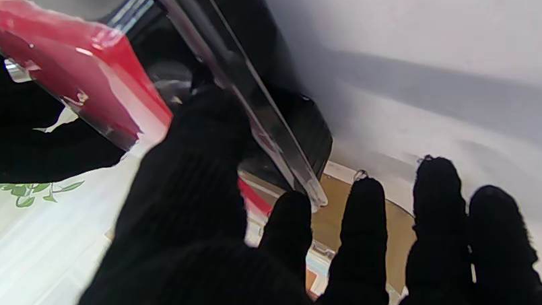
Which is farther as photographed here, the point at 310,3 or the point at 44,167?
the point at 44,167

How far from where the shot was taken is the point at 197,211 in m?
0.072

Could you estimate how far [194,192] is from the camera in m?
0.074

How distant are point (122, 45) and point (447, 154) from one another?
0.135 meters

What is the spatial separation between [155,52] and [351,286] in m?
0.090

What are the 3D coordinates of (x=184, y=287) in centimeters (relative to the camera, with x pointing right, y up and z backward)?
(-1.2, -2.0, -5.7)

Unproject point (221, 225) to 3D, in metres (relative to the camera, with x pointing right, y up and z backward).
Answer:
(-0.009, -0.014, -0.073)

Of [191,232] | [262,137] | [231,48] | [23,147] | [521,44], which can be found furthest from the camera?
[23,147]

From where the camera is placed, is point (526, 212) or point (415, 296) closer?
point (415, 296)

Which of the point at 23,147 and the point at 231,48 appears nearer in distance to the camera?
the point at 231,48

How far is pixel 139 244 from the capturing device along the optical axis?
6.8 centimetres

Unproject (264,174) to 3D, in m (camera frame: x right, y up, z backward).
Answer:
(-0.002, -0.010, -0.167)

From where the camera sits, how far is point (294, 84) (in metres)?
0.184

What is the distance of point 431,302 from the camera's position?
0.299 ft

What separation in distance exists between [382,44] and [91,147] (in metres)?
0.215

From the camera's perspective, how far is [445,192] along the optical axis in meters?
0.115

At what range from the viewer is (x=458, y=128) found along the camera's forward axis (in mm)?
138

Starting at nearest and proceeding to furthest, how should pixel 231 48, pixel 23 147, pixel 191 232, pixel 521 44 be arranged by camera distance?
pixel 191 232, pixel 521 44, pixel 231 48, pixel 23 147

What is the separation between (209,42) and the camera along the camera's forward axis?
0.110 meters

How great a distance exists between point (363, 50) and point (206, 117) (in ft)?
0.234

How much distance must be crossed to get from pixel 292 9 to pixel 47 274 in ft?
2.224

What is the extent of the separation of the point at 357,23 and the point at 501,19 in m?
0.047

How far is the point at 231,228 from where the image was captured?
74 mm
